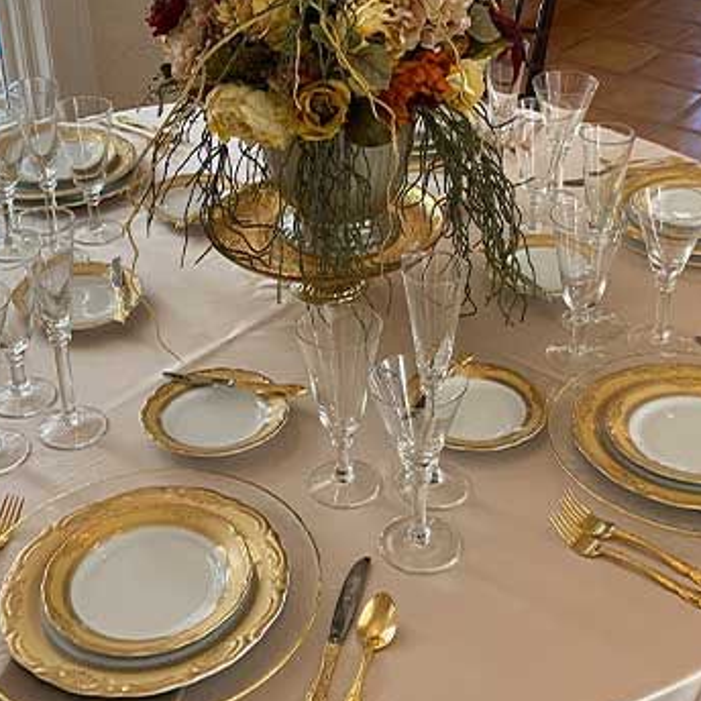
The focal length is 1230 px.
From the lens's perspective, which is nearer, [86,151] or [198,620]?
[198,620]

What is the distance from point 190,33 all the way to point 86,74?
1.78 meters

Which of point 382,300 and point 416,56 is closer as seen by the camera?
point 416,56

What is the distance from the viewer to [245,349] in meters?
1.42

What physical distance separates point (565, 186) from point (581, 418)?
0.49 metres

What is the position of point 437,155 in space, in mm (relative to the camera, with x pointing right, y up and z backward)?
(96, 216, -1353)

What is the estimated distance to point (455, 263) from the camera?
1.15 meters

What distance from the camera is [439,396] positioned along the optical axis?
3.49ft

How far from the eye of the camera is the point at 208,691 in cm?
99

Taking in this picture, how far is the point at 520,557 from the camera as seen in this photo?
1118mm

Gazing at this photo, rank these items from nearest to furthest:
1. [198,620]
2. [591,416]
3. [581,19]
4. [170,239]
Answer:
[198,620]
[591,416]
[170,239]
[581,19]

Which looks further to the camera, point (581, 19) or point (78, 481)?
point (581, 19)

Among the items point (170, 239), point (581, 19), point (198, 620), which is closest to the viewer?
point (198, 620)

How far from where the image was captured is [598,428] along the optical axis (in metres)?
1.24

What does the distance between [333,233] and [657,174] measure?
23.8 inches

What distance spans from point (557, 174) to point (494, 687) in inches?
29.6

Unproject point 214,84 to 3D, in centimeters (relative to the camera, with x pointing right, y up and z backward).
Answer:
(-14, 27, -122)

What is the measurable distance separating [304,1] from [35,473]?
539 mm

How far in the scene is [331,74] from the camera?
1.18 meters

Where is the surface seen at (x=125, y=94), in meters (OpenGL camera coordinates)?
(-0.58, 0.65, -3.08)

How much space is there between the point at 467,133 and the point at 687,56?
9.92ft

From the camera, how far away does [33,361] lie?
4.62ft

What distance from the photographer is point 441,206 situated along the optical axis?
4.78 ft
